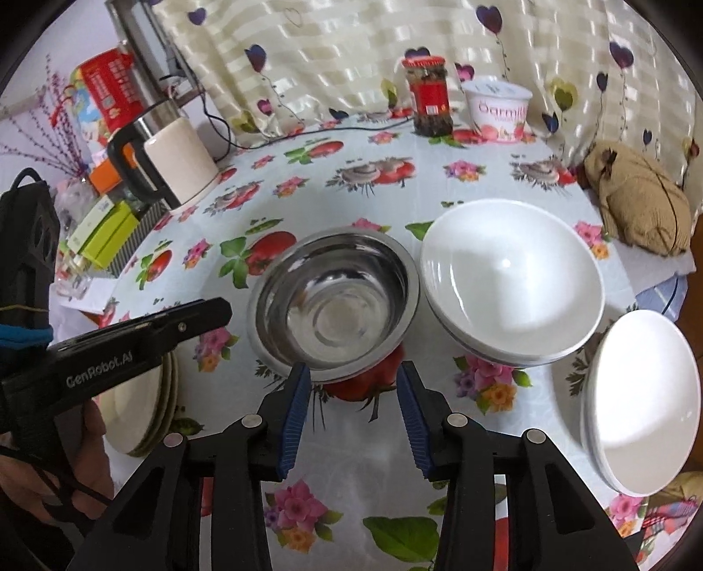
1. How far off is pixel <222, 300> from whoever took this picture (centimetres)?
15.8 cm
2. Is the kettle at <172, 158> nearer to the point the photo was taken from than the steel bowl at <332, 303>? Answer yes or no.
No
3. Distance between pixel <197, 167> and the kettle at <172, 158> please
In centimetres, please.
6.2 cm
4. Find the depth of pixel <418, 419>. In centimetres, please.
7.7 cm
5. Looking at this photo, what's the depth of the red-lidded jar at <431, 95> (centimetres)?
29.8 cm
6. Relative to the camera, is the yogurt tub at <499, 110> nearer than pixel <197, 167>? Answer yes or no.
Yes
7. How far would I have to move to get from the yogurt tub at <499, 110> to the steel bowl at <332, 303> in a straight line (centimetres)?
35.6 cm
